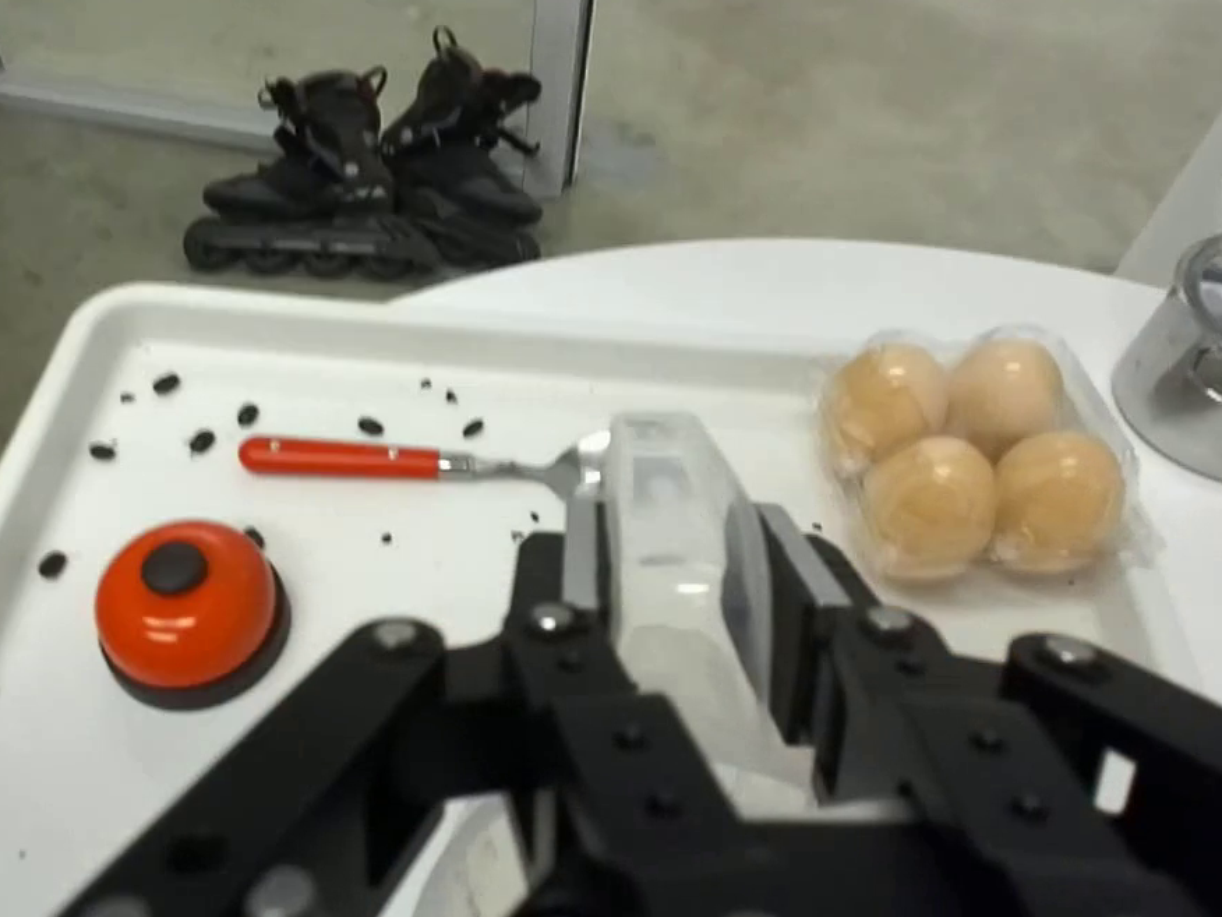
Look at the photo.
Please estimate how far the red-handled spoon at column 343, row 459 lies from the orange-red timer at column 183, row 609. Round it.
Estimated: 11 cm.

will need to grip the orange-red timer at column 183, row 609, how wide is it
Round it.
Something like 6 cm.

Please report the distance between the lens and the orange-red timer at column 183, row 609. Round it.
Depth: 35 cm.

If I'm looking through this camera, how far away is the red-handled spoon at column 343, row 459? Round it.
Somewhere near 43 cm.

